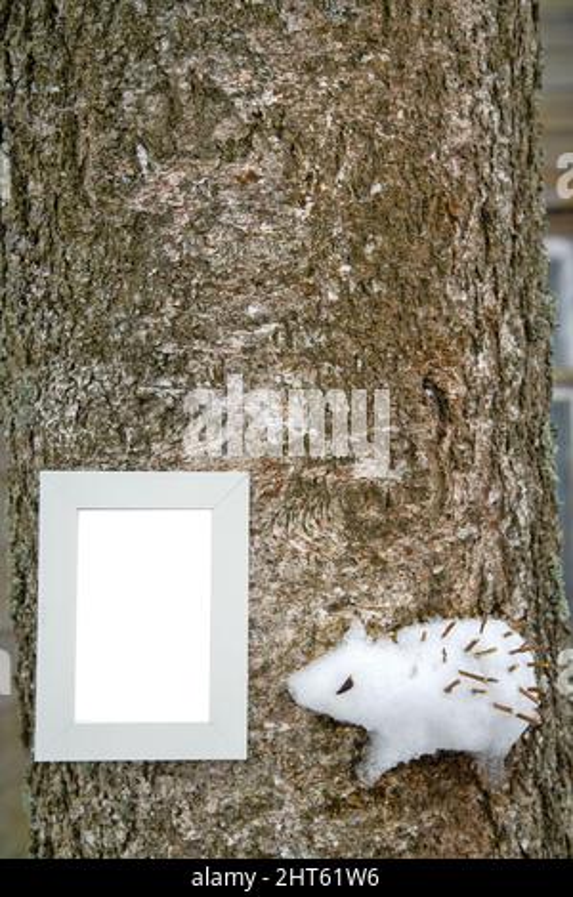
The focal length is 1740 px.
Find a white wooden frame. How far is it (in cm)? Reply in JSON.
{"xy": [65, 617], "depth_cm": 123.5}
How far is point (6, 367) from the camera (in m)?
1.301
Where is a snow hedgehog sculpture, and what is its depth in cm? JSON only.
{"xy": [426, 691], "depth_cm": 120.7}
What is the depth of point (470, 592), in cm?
123.3
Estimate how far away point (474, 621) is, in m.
1.226
